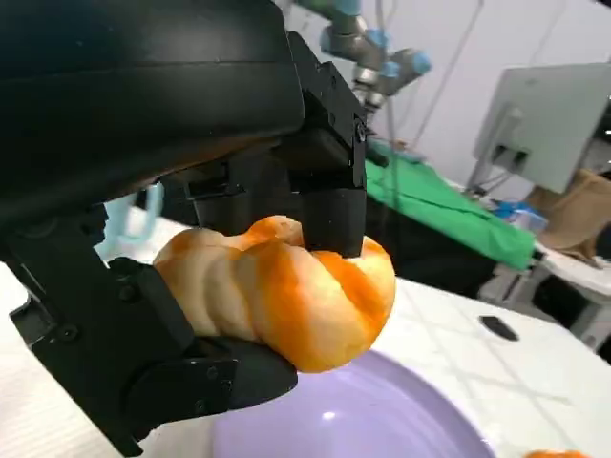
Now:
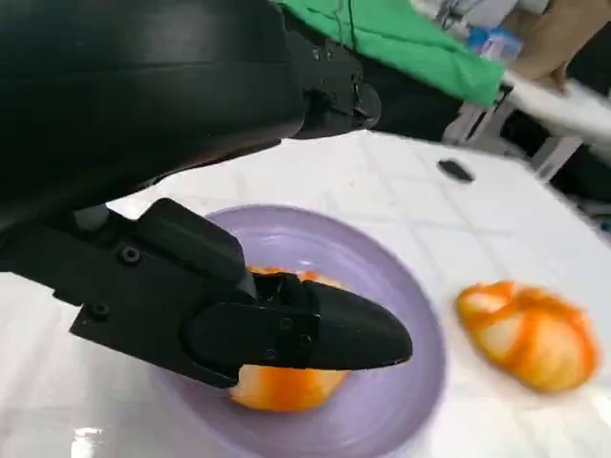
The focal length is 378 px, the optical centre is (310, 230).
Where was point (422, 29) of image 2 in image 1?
[456, 199]
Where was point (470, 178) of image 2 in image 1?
[514, 338]
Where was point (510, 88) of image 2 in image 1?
[542, 255]
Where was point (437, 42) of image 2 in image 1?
[471, 210]
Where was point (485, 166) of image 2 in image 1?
[528, 327]
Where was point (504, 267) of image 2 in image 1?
[566, 435]
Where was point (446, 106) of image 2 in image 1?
[480, 268]
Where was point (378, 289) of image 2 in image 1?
[435, 440]
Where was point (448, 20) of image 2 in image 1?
[475, 195]
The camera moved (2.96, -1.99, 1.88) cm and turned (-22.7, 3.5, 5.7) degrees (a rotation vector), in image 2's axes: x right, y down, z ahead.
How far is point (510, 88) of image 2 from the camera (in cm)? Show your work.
Match in image 1: (542, 255)
Lens distortion: small
Without the rotation = (542, 255) rotated by (22.7, -3.5, -5.7) degrees = (519, 79)
Shift in x = 519 - 510 = 9 px, too small to triangulate
Depth by eye ≈ 77.0 cm
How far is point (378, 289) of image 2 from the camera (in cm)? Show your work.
Match in image 1: (435, 440)
Lens distortion: small
Without the rotation = (435, 440) rotated by (22.7, -3.5, -5.7) degrees = (408, 260)
Shift in x = 408 - 378 = 30 px
Pixels from centre = 408 - 310 = 98 px
Depth = (focal length × move right - pixels from centre × move ahead) / shift = (378 × 2.96 - 98 × 1.88) / 30 = (1118.88 - 184.24) / 30 = 934.64 / 30 = 31.2 cm
